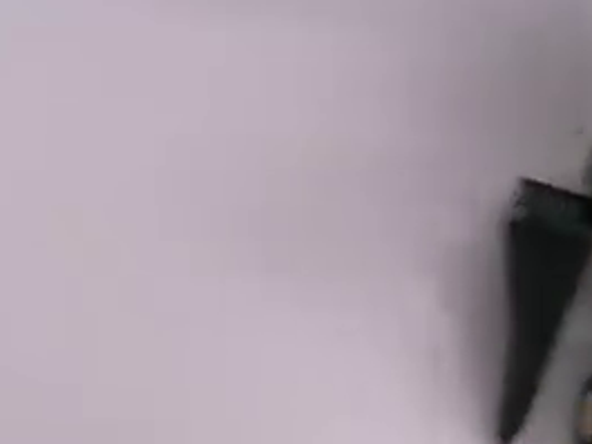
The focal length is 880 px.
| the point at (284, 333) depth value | 302 millimetres |
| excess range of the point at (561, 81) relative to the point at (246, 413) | 56 millimetres |
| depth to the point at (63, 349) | 299 millimetres |
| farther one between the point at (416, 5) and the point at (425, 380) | the point at (416, 5) |
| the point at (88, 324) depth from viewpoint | 302 millimetres |
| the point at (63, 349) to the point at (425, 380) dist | 125 millimetres |
